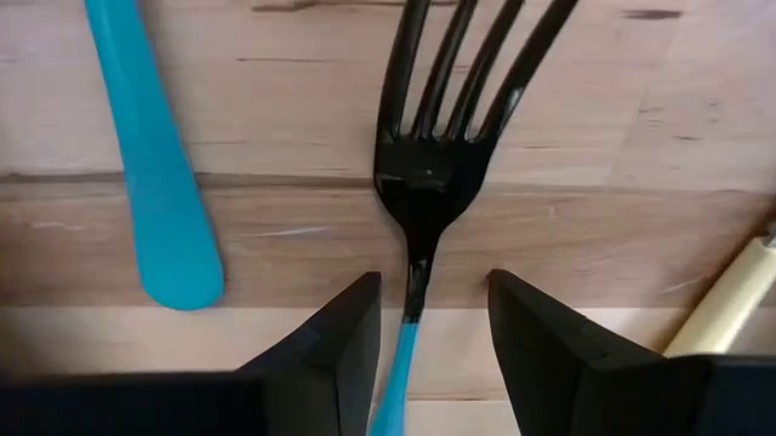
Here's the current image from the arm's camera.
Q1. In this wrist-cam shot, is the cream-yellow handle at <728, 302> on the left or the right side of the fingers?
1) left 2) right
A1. 2)

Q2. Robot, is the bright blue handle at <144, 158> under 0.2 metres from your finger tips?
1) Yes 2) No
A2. 1)

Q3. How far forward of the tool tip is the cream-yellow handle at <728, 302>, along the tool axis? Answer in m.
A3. 0.006 metres.

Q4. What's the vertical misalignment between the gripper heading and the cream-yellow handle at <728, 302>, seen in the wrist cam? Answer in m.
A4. 0.010 metres down.

